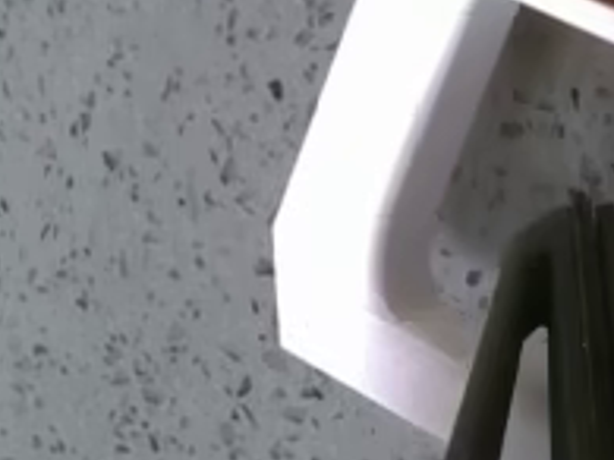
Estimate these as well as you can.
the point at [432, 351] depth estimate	0.12 m
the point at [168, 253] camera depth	0.20 m
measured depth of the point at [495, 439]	0.09 m
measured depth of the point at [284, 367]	0.19 m
